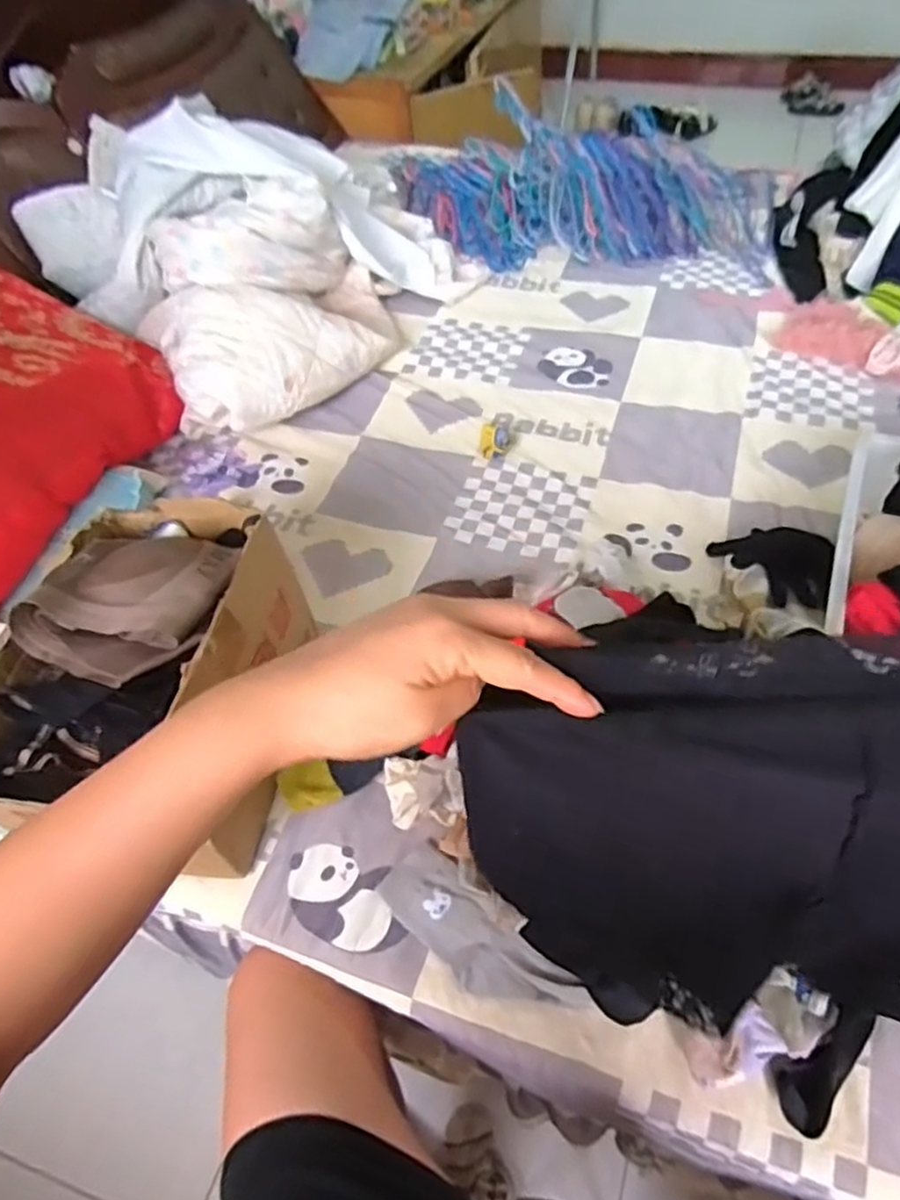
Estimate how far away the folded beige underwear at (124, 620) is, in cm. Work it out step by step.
Endpoints: (44, 663), (216, 541)
Real size ≈ 19.7 cm
Size in the image = sqrt((216 - 44)^2 + (663 - 541)^2) = 211 px
Focal length ≈ 700 px
Depth = focal length * real size / size in the image = 700 * 19.7 / 211 = 65.4 cm
